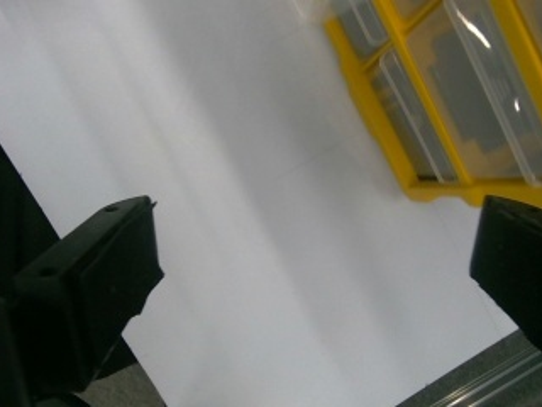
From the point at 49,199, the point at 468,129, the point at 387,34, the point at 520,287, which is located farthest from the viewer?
the point at 49,199

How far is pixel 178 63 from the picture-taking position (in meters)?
0.359

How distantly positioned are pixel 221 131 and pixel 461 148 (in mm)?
217

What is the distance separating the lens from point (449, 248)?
15.24 inches

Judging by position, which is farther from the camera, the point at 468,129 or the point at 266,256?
the point at 266,256

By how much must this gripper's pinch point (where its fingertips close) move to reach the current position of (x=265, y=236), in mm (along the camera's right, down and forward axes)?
(-18, 25, 264)

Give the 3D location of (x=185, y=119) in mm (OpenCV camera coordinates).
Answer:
(-83, -82, 363)

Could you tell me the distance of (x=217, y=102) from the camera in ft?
1.193

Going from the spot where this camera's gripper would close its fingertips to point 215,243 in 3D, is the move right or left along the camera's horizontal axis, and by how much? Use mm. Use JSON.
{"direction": "left", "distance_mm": 68}

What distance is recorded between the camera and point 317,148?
373 mm

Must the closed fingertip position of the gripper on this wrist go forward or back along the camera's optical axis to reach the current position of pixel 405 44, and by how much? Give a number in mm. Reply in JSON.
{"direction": "forward", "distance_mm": 144}

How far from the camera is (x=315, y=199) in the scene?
0.376m

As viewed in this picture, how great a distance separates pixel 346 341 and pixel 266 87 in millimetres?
276

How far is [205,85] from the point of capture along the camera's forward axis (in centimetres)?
36.2

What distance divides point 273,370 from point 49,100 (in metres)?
0.346

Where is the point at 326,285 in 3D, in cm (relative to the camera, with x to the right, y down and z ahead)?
(5.8, 8.6, 38.2)

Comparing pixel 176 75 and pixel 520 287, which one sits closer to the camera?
pixel 520 287

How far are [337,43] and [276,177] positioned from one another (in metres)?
0.141

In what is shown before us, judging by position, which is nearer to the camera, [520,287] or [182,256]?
[520,287]

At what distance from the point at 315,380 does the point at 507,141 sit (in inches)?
11.77

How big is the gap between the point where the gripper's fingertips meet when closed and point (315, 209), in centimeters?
26.7

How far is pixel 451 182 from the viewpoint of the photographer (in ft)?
0.936

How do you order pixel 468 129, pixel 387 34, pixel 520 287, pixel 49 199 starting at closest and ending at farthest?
pixel 520 287
pixel 468 129
pixel 387 34
pixel 49 199

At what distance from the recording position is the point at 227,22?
14.14 inches

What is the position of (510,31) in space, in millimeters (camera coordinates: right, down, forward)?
(121, -87, 180)

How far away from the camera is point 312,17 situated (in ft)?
1.193

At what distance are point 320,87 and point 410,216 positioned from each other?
0.163 metres
